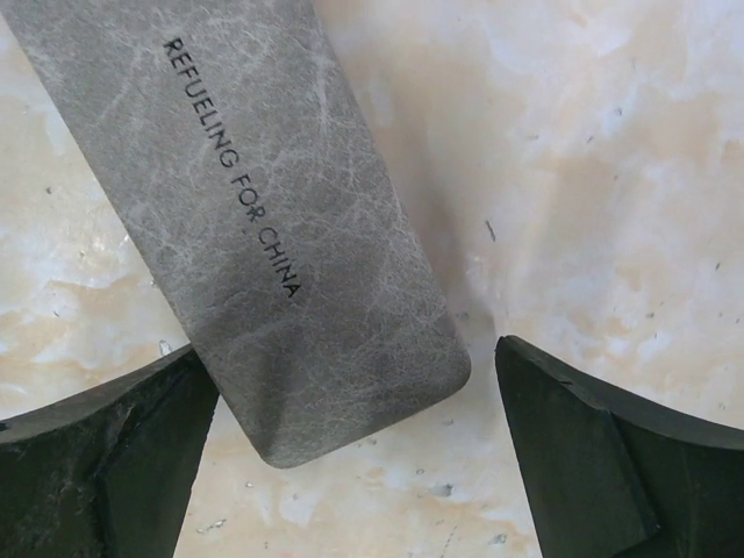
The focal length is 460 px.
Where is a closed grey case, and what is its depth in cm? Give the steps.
Pixel: (291, 233)
Opposite edges: (137, 248), (362, 118)
Span in the image = sqrt((362 - 137)**2 + (248 - 118)**2) = 260 px
True span ~ 6.4 cm
Distance = focal length * true span / span in the image = 460 * 6.4 / 260 = 11.3 cm
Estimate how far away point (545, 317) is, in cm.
15.9
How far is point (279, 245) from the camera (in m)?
0.11
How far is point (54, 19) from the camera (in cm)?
10.2
